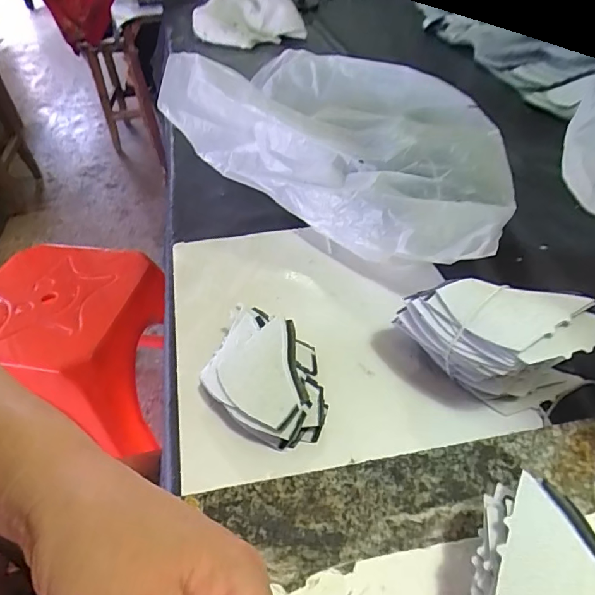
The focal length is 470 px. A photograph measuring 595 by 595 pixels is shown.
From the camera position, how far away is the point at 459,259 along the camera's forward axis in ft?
1.237

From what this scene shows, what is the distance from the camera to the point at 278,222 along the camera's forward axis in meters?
0.540

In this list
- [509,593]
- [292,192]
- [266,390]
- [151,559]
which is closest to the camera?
[151,559]

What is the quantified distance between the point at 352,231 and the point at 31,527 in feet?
1.141

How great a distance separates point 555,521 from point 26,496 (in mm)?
230

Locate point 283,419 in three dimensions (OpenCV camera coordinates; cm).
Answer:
(-1.0, 8.3, 31.8)

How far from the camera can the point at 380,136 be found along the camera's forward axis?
1.624 feet

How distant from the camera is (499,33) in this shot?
83.2cm

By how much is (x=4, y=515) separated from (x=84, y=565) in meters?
0.064

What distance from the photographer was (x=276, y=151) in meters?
0.550

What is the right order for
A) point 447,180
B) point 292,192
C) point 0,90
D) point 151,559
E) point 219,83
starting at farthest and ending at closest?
point 0,90 → point 219,83 → point 292,192 → point 447,180 → point 151,559

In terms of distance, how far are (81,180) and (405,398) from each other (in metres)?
2.220

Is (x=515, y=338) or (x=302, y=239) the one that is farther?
(x=302, y=239)

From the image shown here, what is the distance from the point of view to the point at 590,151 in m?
0.327

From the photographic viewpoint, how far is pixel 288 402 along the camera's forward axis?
0.324 meters

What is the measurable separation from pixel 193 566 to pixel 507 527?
0.470 feet

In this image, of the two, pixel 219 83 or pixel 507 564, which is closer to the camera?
pixel 507 564

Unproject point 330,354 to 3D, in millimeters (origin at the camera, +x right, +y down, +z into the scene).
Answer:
(27, 47, 392)

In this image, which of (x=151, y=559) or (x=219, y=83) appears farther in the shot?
(x=219, y=83)

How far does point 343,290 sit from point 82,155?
232.1 cm

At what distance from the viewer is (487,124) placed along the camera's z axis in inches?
19.67

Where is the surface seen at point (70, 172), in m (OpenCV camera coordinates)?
(-1.121, -0.616, 2.305)

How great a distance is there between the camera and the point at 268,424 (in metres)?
0.319
